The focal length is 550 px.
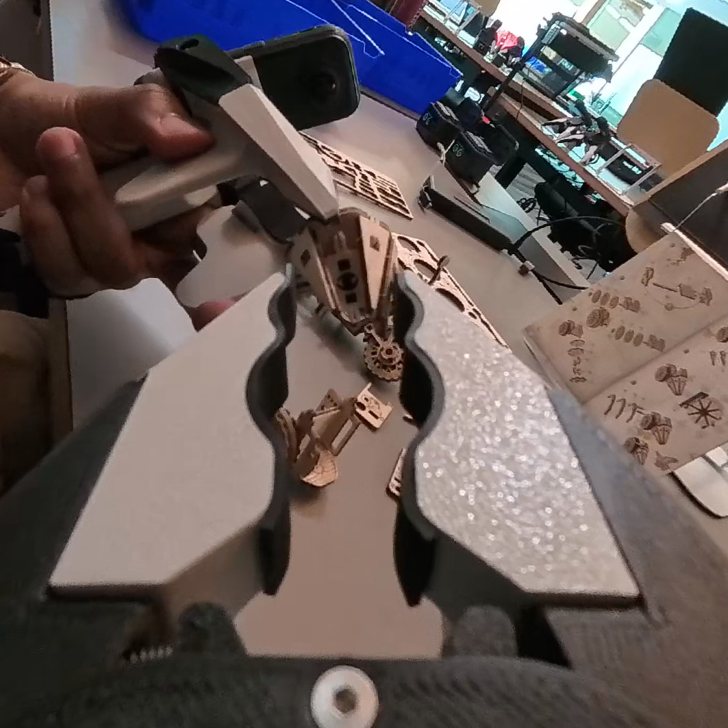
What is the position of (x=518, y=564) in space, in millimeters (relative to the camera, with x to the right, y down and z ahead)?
(18, 23, 68)

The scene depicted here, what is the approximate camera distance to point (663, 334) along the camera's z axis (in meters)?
0.498

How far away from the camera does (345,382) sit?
353 mm

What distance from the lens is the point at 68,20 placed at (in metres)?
0.484

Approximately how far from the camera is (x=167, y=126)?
0.178 meters

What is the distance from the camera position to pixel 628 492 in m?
0.078

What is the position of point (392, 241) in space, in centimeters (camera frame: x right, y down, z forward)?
(0.8, -3.7, 16.1)

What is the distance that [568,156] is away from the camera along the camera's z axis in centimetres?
207.8

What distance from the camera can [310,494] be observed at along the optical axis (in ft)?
0.911

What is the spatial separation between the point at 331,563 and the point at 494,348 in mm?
184

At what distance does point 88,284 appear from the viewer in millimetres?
218

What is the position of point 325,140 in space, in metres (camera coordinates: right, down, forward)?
(-0.047, -0.275, 0.651)

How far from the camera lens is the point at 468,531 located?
72 mm
